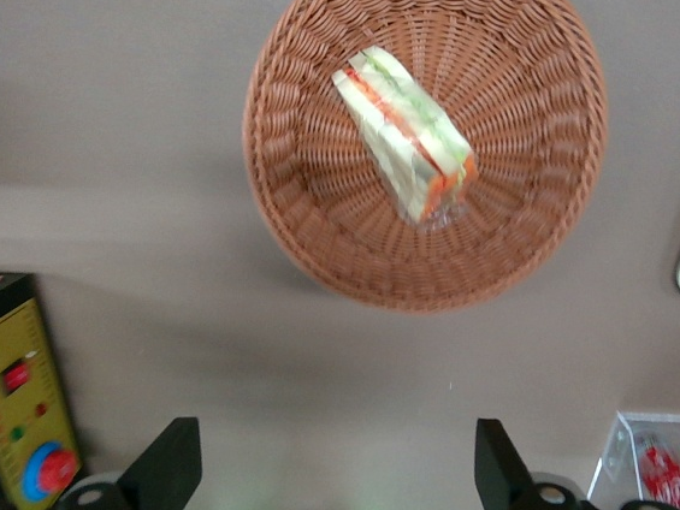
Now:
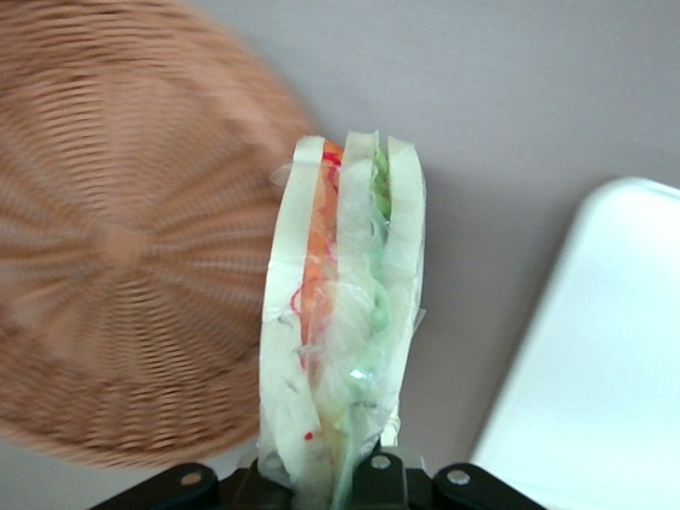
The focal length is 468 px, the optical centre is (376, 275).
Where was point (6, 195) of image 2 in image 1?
[331, 128]
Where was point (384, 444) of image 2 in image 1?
on the gripper
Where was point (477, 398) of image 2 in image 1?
[677, 219]
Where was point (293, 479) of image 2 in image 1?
moved
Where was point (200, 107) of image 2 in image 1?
[473, 29]
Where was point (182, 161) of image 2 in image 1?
[459, 74]
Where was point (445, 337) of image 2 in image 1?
[652, 174]
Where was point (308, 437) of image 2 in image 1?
moved
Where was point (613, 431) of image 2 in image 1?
out of view
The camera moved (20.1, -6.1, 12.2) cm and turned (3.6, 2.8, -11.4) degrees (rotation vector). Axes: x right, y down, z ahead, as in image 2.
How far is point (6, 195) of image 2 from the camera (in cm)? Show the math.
Same point in image 1: (331, 128)
Lens distortion: small
With the camera's turn undone = (331, 128) rotated by (-3.6, -2.8, 11.4) degrees = (336, 151)
Disparity in x = 336 − 6 = 330 px
Pixels from centre = 336 − 376 = -40 px
Depth = (focal length × move right − pixels from centre × move ahead) / disparity = (468 × 20.1 − (-40) × 12.2) / 330 = (9406.8 − (-488)) / 330 = 9894.8 / 330 = 30.0 cm
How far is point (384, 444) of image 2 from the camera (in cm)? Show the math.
Same point in image 1: it moves with the camera, so can't triangulate
Estimated depth ≈ 12.5 cm
